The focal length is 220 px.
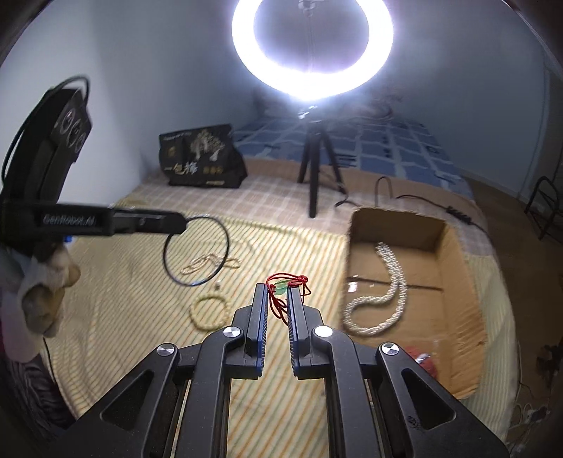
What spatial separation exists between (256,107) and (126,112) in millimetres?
787

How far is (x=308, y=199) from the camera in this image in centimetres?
44.7

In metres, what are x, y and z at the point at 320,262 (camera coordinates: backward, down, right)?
(-0.317, 0.042, 0.065)

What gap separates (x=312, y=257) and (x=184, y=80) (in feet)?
2.568

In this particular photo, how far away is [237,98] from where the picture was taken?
926 mm

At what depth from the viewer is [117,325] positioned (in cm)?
24.9

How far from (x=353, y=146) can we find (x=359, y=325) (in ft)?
2.180

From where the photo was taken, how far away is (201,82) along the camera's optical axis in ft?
2.232

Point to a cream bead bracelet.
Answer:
(209,312)

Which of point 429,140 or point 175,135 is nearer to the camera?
point 175,135

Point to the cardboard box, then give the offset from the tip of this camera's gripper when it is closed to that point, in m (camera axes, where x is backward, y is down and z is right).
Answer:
(457, 282), offset (-0.084, 0.029, 0.246)

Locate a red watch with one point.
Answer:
[422,359]

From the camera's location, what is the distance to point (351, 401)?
0.142ft

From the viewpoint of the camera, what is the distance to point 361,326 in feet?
0.761

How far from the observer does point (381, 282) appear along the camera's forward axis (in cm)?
27.3

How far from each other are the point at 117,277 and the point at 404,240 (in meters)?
0.509

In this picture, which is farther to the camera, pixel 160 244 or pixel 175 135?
pixel 175 135

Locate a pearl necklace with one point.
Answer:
(387, 296)

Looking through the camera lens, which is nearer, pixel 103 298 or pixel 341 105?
pixel 103 298

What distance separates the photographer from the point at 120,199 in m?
0.523

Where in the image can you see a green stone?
[283,284]

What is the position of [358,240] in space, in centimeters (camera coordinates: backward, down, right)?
(-33.3, 0.9, 13.2)
